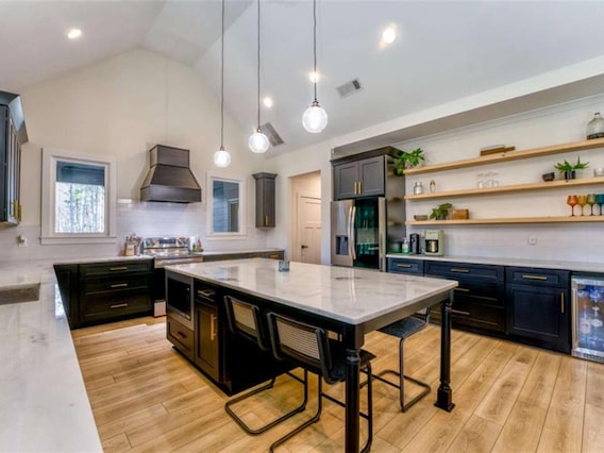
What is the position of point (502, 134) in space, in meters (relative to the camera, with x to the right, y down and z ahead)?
(2.62, -1.20, 4.09)

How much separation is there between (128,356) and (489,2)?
4887 mm

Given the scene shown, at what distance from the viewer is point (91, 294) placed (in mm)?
3939

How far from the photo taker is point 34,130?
4.01 meters

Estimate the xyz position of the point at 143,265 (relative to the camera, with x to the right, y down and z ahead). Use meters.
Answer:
(-2.32, 0.57, 4.36)

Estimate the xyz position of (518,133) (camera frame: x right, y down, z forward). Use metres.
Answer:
(2.74, -1.18, 3.97)

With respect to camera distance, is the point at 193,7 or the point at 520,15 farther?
the point at 193,7

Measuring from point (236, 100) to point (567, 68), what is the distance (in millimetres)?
4706

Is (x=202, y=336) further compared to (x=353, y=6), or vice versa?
(x=353, y=6)

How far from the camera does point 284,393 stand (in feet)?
7.91

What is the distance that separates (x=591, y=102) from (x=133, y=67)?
20.4ft

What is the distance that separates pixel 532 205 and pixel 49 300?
16.0 feet

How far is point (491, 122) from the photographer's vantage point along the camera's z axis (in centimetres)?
415

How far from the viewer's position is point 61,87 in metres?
4.20

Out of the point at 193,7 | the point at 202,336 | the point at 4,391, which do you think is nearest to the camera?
the point at 4,391

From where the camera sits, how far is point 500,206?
413cm

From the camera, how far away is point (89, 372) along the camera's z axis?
2.68m

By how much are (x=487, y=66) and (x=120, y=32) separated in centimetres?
454

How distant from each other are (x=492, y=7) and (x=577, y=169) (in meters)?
2.01

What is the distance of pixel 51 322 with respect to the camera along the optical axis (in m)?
1.25

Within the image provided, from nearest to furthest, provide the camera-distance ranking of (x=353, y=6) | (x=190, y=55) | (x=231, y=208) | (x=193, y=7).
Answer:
(x=353, y=6)
(x=193, y=7)
(x=190, y=55)
(x=231, y=208)

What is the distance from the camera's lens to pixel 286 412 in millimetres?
2177
